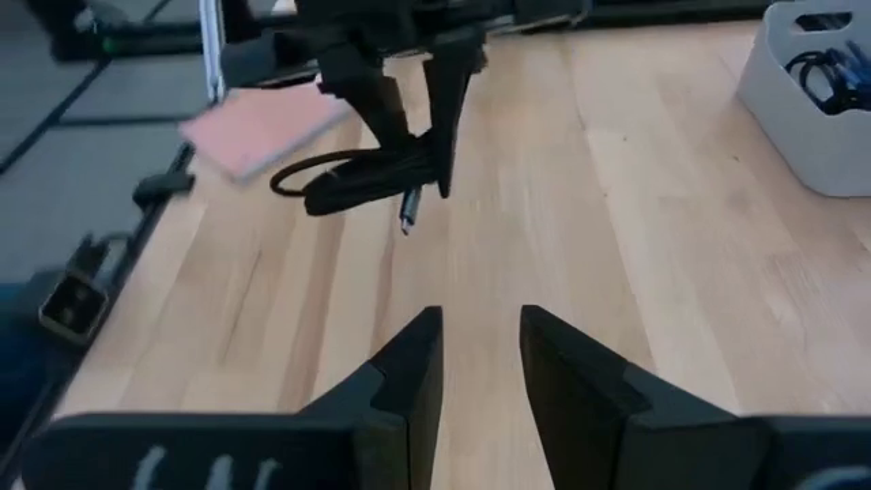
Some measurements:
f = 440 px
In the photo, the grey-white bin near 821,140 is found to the right of the gripper.
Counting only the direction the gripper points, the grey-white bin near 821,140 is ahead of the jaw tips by 261 mm.
